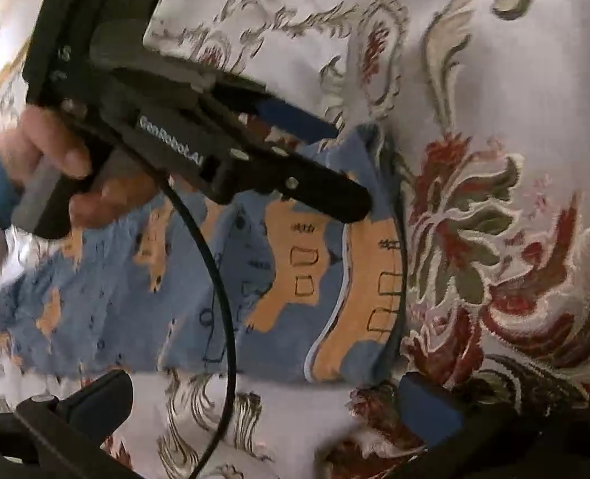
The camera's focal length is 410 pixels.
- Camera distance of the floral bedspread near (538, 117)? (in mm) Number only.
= 110
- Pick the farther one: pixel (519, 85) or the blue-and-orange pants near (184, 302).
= blue-and-orange pants near (184, 302)
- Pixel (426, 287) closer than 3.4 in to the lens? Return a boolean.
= false
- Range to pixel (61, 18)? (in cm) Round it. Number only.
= 16
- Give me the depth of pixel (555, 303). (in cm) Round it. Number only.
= 10
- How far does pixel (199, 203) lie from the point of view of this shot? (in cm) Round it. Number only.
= 33
